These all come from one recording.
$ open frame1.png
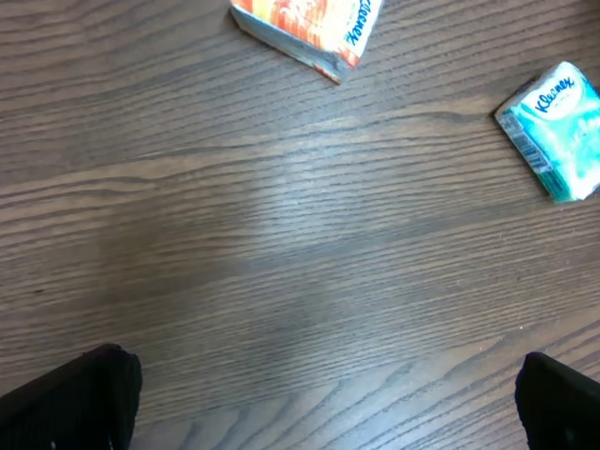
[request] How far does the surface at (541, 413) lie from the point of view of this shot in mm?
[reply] 82
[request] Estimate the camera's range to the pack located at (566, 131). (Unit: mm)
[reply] 235
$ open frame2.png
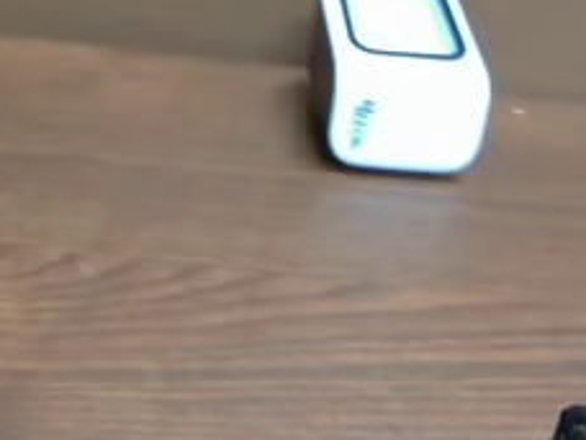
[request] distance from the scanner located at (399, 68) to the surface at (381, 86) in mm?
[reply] 16
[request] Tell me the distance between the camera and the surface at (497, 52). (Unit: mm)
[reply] 648
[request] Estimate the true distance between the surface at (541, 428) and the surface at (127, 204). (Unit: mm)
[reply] 219
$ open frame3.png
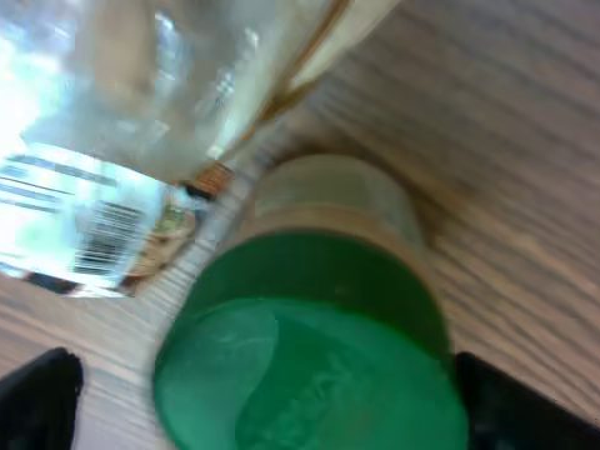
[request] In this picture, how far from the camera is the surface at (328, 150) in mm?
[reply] 144
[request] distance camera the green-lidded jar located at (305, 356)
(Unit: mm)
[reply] 75
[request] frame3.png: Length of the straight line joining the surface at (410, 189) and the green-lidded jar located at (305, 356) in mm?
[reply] 89
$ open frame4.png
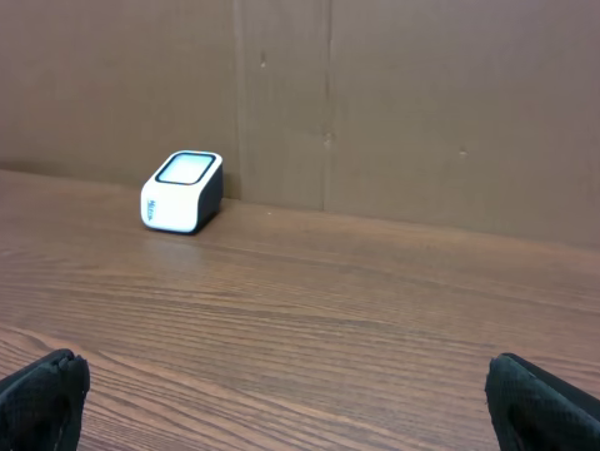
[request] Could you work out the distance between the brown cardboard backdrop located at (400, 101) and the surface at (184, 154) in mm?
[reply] 332
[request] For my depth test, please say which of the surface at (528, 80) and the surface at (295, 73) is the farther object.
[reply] surface at (295, 73)
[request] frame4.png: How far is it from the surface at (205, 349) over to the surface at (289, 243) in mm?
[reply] 220
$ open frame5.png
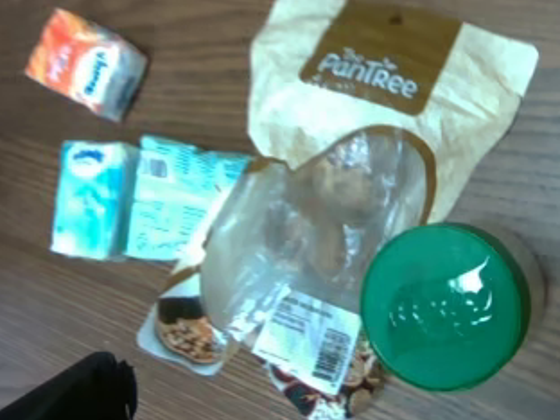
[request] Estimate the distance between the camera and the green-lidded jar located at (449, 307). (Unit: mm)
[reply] 220
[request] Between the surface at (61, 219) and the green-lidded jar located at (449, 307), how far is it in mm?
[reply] 280
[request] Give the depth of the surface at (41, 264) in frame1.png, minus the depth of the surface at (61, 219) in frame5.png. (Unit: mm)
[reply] -171
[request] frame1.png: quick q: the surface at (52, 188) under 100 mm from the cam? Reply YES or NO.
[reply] NO
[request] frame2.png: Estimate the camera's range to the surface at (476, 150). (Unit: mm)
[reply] 562
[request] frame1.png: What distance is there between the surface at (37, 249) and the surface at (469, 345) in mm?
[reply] 274
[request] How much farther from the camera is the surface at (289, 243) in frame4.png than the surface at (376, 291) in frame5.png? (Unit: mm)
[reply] 320
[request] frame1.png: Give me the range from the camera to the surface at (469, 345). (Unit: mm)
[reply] 268
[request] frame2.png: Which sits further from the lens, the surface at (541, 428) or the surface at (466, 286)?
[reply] surface at (466, 286)
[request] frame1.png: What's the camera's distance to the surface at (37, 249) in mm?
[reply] 238
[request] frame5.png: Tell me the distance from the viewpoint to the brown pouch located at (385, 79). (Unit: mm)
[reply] 287
